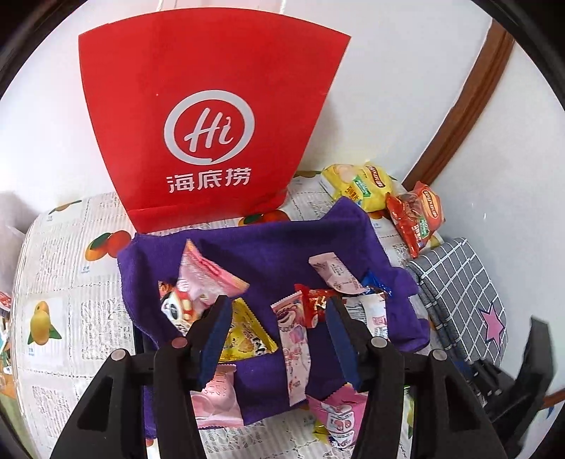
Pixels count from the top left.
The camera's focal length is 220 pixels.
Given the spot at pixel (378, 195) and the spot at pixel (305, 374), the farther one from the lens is the spot at pixel (378, 195).
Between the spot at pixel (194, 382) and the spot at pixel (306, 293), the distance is 7.5 inches.
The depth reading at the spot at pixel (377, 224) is 15.2 inches.
